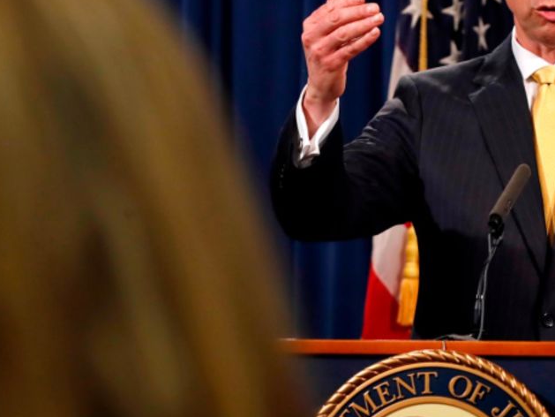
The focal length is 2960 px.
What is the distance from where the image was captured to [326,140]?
5247 millimetres

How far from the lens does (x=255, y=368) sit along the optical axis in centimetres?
129

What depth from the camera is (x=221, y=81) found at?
10558 mm

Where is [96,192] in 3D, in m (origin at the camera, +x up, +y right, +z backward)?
(0.01, -0.08, -1.23)

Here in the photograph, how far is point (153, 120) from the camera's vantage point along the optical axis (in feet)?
4.17

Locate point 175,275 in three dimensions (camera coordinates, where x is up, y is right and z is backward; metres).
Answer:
(-0.03, -0.04, -1.24)

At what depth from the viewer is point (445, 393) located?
403cm

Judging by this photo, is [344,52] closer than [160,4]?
No

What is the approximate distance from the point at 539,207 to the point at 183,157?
425cm

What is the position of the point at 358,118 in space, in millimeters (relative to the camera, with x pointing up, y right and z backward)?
(308, 279, -10186)

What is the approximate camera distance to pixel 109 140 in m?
1.24

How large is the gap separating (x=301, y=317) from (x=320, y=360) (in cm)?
587

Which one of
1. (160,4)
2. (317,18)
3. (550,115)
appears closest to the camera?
(160,4)

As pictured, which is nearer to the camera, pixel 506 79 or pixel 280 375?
pixel 280 375

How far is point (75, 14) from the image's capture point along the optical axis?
4.17 ft

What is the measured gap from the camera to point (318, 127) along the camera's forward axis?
5.23 metres

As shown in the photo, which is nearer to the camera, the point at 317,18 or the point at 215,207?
the point at 215,207

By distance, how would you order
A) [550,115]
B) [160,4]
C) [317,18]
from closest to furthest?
[160,4]
[317,18]
[550,115]

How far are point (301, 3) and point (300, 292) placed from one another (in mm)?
1057

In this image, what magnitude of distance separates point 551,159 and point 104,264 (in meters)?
4.52

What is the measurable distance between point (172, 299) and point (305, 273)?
913 cm

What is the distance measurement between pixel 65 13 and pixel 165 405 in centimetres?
18

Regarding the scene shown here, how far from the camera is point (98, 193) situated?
1234 millimetres
